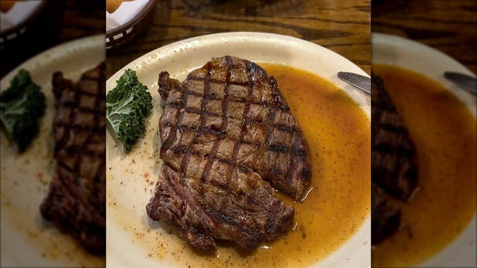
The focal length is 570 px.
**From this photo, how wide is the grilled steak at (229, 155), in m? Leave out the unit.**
0.150

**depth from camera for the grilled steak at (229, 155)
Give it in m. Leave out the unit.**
0.584

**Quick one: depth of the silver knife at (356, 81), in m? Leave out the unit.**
0.598

